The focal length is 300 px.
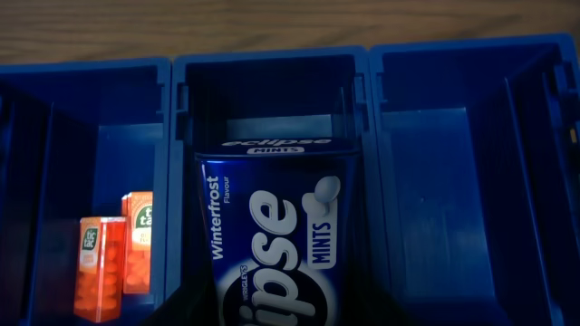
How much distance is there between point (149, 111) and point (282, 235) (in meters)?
0.177

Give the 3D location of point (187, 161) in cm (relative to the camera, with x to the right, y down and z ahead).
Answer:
(-4.9, -0.2, 14.4)

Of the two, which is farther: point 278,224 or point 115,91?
point 115,91

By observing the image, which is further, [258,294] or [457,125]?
[457,125]

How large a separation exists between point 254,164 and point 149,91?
5.57 inches

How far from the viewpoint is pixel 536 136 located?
0.523 ft

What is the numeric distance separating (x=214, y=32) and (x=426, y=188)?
0.683ft

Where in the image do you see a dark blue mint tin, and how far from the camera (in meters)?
(271, 244), 0.065 meters

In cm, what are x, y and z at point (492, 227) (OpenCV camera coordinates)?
(13.6, 4.1, 19.7)

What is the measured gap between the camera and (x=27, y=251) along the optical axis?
0.511 feet

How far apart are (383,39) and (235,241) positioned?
0.749ft

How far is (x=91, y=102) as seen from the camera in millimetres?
185

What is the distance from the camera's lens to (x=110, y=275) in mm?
184

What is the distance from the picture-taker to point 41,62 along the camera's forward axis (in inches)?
9.83

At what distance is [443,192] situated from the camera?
211 mm

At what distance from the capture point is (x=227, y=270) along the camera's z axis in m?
0.067

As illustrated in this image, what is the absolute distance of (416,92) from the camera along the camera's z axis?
19.2cm

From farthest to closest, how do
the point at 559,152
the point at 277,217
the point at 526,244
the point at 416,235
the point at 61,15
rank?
1. the point at 61,15
2. the point at 416,235
3. the point at 526,244
4. the point at 559,152
5. the point at 277,217
